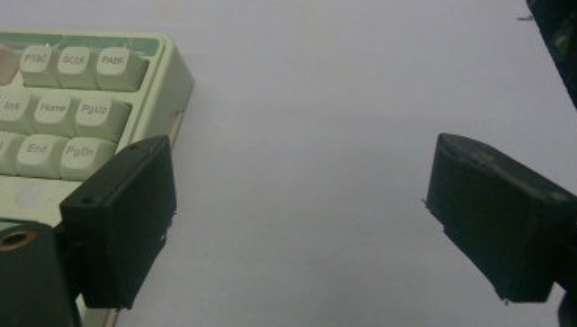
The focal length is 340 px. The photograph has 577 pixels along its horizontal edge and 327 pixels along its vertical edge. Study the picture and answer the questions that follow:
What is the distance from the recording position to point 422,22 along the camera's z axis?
0.22m

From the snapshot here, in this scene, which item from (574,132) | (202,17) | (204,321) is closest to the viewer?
(204,321)

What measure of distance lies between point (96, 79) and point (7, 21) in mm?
151

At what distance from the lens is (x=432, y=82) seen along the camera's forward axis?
195 millimetres

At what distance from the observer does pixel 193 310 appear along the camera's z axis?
0.13 metres

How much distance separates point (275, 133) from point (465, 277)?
10.6cm

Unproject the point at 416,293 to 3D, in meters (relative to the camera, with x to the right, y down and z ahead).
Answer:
(0.051, 0.052, 0.137)

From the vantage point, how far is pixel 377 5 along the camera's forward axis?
23.2 centimetres

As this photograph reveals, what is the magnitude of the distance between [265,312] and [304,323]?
16 mm

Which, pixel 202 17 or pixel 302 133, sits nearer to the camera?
pixel 302 133

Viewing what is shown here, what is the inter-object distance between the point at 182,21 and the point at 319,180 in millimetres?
151

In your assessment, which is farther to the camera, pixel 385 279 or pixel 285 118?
pixel 285 118

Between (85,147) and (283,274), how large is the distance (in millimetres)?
95

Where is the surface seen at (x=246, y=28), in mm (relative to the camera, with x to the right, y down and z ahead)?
(-28, -89, 222)

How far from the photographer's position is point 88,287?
68 millimetres

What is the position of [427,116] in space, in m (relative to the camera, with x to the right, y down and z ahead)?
(0.074, -0.025, 0.183)

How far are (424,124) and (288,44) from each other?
96 millimetres

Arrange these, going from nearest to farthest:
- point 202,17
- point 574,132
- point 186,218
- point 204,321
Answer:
point 204,321
point 186,218
point 574,132
point 202,17

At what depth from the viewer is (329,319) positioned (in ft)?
0.43

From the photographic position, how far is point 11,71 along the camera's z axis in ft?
0.52

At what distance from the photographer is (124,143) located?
0.14 meters

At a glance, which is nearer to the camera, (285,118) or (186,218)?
(186,218)

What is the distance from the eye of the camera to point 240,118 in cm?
18.3
